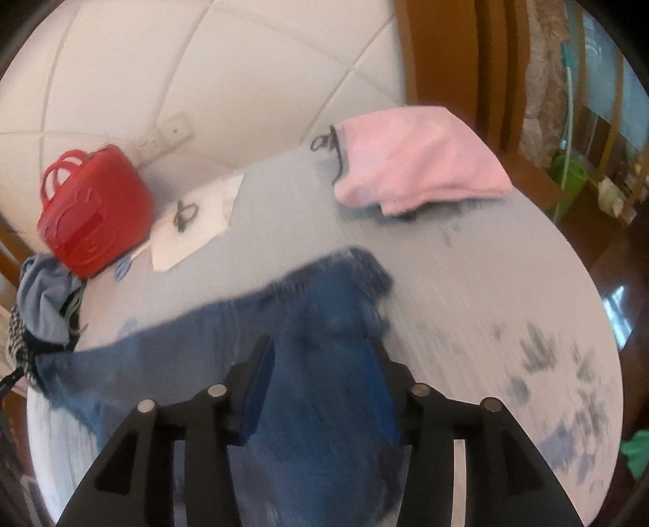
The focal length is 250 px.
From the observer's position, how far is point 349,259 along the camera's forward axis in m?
0.262

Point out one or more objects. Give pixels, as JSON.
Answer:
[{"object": "jeans", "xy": [325, 324]}]

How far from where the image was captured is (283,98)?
537 mm

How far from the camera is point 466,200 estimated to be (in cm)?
33.0

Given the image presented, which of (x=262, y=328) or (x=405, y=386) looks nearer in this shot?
(x=405, y=386)

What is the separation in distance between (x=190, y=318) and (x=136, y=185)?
1.134 feet

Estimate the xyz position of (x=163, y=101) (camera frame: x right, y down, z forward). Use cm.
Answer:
(-39.5, -43.4, 42.1)

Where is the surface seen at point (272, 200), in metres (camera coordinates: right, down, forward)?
(-0.084, -0.129, 0.425)

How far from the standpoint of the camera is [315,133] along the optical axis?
2.122 feet

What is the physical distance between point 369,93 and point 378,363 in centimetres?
75.1

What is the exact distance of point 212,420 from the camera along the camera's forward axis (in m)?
0.060

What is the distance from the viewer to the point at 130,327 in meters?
0.336

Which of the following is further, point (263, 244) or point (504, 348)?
point (263, 244)

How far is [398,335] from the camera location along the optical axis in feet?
0.812

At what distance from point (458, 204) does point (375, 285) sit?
0.208 metres

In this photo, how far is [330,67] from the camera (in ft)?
1.623

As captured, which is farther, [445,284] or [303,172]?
[303,172]

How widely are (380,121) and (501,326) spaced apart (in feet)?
0.980
